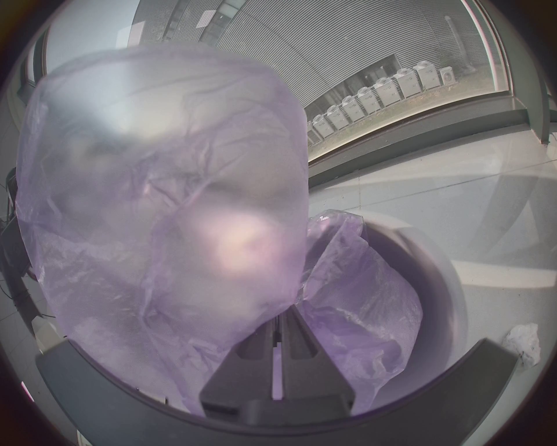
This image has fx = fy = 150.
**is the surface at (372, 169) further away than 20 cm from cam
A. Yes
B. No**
A. Yes

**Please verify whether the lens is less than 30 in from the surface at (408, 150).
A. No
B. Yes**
B. Yes

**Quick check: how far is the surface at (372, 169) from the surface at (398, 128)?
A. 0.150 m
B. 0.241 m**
A. 0.150 m

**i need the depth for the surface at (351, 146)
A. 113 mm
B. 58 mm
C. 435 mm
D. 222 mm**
C. 435 mm

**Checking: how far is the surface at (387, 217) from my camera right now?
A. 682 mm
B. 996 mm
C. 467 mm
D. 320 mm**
D. 320 mm

